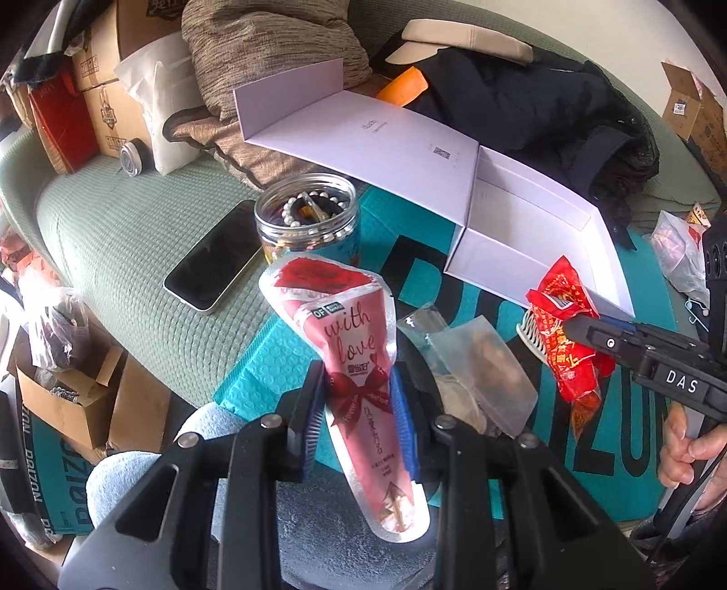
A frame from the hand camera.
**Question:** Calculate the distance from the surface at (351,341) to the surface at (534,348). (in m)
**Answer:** 0.195 meters

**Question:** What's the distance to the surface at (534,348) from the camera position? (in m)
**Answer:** 0.220 meters

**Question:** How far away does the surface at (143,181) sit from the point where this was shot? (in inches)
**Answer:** 12.9 inches

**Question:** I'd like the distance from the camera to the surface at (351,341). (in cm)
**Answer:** 12.5 centimeters

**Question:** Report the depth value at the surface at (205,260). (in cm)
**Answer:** 24.4 centimeters

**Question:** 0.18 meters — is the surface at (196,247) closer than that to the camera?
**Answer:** no

